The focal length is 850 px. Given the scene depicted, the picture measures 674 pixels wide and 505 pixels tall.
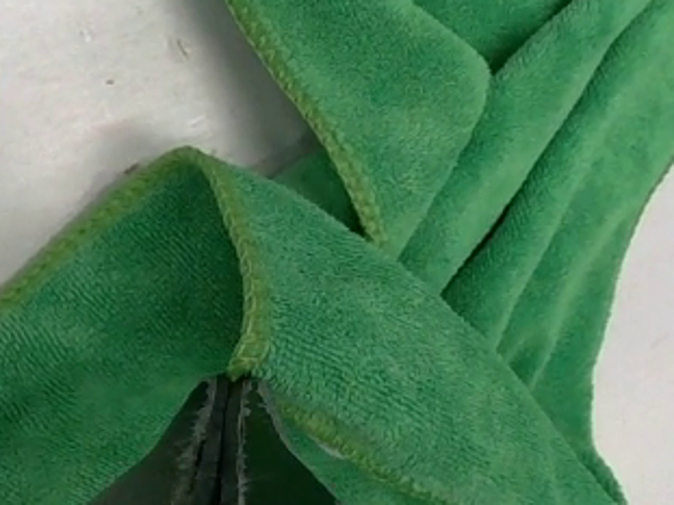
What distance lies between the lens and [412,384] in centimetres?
17.2

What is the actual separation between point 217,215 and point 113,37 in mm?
44

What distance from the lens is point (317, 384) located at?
15.5 cm

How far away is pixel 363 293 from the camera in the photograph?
17.0 cm

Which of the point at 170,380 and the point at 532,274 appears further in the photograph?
the point at 532,274

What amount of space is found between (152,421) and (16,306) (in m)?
0.040

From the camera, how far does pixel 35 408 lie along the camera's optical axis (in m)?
0.178

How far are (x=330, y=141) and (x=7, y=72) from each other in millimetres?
68

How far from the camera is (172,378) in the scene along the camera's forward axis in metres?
0.188

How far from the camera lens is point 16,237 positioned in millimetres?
177

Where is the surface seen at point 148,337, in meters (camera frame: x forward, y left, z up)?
(0.185, 0.042, -0.019)

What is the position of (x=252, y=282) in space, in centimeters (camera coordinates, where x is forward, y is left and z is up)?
(15.6, 1.6, -0.6)

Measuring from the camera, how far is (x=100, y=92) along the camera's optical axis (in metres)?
0.180

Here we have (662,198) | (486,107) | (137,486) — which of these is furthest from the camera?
(662,198)

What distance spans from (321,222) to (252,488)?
0.278 ft

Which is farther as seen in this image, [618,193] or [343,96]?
[618,193]

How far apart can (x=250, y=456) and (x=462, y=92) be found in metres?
0.107

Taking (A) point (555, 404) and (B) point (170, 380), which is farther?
(A) point (555, 404)

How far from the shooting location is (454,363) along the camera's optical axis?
7.18 inches

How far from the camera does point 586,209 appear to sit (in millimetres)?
235

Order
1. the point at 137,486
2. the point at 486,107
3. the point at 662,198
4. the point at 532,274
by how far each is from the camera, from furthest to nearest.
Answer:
the point at 662,198 → the point at 532,274 → the point at 486,107 → the point at 137,486

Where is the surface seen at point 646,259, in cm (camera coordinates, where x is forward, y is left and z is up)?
(27.5, -9.8, -0.2)

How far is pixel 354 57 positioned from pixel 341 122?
1.4cm
